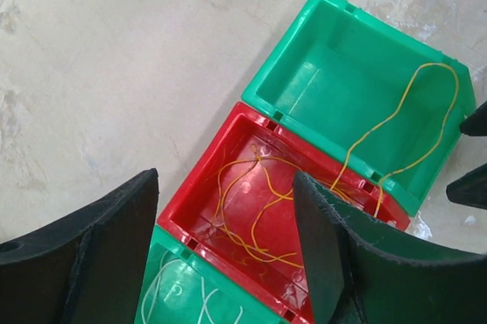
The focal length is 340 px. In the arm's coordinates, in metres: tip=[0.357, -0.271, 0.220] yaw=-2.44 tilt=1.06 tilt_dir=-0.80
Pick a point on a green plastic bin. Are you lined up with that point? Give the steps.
Green plastic bin: pixel (172, 305)
Where the gripper would land if lowered straight down: (257, 188)
Offset right in the image ~ -0.084 m
Offset up in the image ~ -0.112 m
Image right, in the arm's axes = (cos(yaw), sin(yaw)) = (cos(-2.44), sin(-2.44)) = (-0.764, -0.645)
Image up, in the arm's axes = (-sin(yaw), cos(yaw)) = (0.645, -0.764)
Move = offset right * image right + offset up * image up = -0.084 * (-0.764, -0.645) + (-0.112) * (0.645, -0.764) = (-0.008, 0.140) m
Target = tip + move = (0.357, -0.271) + (-0.008, 0.140) = (0.349, -0.131) m
Distance to move = sqrt((-0.008)**2 + 0.140**2) = 0.140 m
Lined up (within 0.02 m)? 0.140 >= 0.02, so no
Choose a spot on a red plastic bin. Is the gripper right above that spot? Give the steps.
Red plastic bin: pixel (226, 147)
Where the gripper would land if lowered straight down: (257, 188)
Offset right in the image ~ -0.023 m
Offset up in the image ~ 0.034 m
Image right, in the arm's axes = (cos(yaw), sin(yaw)) = (cos(-2.44), sin(-2.44)) = (-0.764, -0.645)
Image up, in the arm's axes = (-sin(yaw), cos(yaw)) = (0.645, -0.764)
Move = offset right * image right + offset up * image up = -0.023 * (-0.764, -0.645) + 0.034 * (0.645, -0.764) = (0.040, -0.011) m
Target = tip + move = (0.357, -0.271) + (0.040, -0.011) = (0.397, -0.282) m
Distance to move = sqrt(0.040**2 + (-0.011)**2) = 0.041 m
Lined up (within 0.02 m)? 0.041 >= 0.02, so no
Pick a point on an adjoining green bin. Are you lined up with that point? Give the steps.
Adjoining green bin: pixel (337, 74)
Where the gripper would land if lowered straight down: (257, 188)
Offset right in the image ~ 0.084 m
Offset up in the image ~ 0.115 m
Image right, in the arm's axes = (cos(yaw), sin(yaw)) = (cos(-2.44), sin(-2.44)) = (-0.764, -0.645)
Image up, in the arm's axes = (-sin(yaw), cos(yaw)) = (0.645, -0.764)
Move = offset right * image right + offset up * image up = 0.084 * (-0.764, -0.645) + 0.115 * (0.645, -0.764) = (0.010, -0.142) m
Target = tip + move = (0.357, -0.271) + (0.010, -0.142) = (0.367, -0.413) m
Distance to move = sqrt(0.010**2 + (-0.142)**2) = 0.142 m
Lined up (within 0.02 m)? 0.142 >= 0.02, so no
